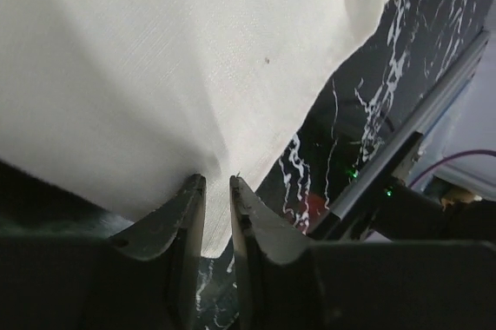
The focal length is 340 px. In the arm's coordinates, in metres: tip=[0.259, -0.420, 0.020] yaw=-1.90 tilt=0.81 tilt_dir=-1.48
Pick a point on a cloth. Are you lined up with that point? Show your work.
Cloth: at (120, 62)
Spot straight below the gripper: (207, 178)
Offset right in the image ~ -0.034 m
Offset up in the image ~ 0.061 m
Image right, in the arm's axes = (cos(yaw), sin(yaw)) = (cos(-1.90), sin(-1.90)) = (-0.323, -0.946)
Image up, in the arm's axes = (-sin(yaw), cos(yaw)) = (0.946, -0.323)
Move = offset right * image right + offset up * image up = -0.034 * (-0.323, -0.946) + 0.061 * (0.946, -0.323) = (0.069, 0.012) m
Goal = tip + move = (0.259, -0.420) + (0.069, 0.012) = (0.328, -0.408) m
Distance to move = sqrt(0.069**2 + 0.012**2) = 0.070 m
Lined up (within 0.02 m)? 0.070 >= 0.02, so no
